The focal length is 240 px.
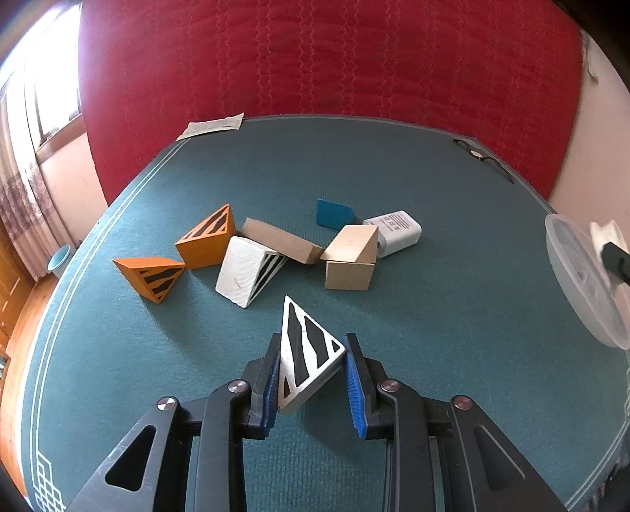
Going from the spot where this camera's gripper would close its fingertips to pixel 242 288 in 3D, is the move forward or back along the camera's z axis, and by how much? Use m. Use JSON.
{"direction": "forward", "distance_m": 0.022}

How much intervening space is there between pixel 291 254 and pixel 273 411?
0.339 feet

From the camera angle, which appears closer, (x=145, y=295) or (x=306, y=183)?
(x=145, y=295)

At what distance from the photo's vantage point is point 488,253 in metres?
0.196

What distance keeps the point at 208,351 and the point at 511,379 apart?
20.3 centimetres

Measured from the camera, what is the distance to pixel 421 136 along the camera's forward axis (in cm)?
42.1

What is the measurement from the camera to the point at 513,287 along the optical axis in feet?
0.553

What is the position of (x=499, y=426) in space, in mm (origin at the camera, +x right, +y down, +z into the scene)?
(114, 93, 97)

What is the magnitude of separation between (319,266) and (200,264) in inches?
3.60

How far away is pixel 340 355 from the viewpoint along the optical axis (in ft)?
0.330

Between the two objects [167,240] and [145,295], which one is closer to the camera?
[145,295]

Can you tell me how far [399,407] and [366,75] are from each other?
0.632 meters

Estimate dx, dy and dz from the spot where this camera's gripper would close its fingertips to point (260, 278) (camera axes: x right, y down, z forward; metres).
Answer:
(-0.035, -0.034, 0.024)

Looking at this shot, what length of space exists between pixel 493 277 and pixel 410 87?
0.536 m

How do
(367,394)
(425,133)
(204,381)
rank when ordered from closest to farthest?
(367,394) < (204,381) < (425,133)

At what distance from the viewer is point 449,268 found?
7.14 inches

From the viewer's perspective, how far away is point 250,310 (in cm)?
15.3

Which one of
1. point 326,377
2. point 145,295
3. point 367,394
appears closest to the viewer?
point 367,394

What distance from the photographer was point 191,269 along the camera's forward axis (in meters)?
0.174

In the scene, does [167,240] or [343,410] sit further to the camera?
[167,240]

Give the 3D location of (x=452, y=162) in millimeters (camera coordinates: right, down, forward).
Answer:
(239, -201, 342)

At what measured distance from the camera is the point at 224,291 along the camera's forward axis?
0.158 metres

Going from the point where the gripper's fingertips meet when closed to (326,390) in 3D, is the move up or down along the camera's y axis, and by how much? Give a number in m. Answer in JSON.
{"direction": "down", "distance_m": 0.026}

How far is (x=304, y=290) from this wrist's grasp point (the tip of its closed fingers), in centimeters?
4.4

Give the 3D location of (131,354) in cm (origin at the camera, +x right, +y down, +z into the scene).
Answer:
(-12.6, 5.3, 12.5)

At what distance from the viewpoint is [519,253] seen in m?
0.199

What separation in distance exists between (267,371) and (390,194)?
0.760 ft
